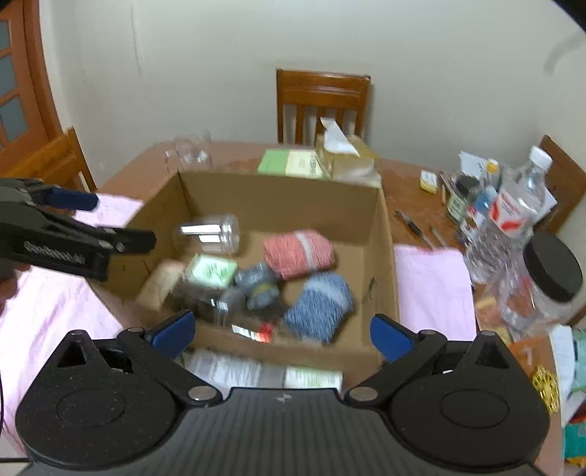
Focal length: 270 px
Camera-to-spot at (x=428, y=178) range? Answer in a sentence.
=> The z-distance from the camera to the spot at (x=428, y=178) is 53.3 cm.
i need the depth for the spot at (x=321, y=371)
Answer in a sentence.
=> Along the camera's viewing axis, the spot at (x=321, y=371) is 20.6 cm out.
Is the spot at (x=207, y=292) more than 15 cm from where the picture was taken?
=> Yes.
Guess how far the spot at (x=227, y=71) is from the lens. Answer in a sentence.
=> The range from the camera to the spot at (x=227, y=71) is 101.2 cm.
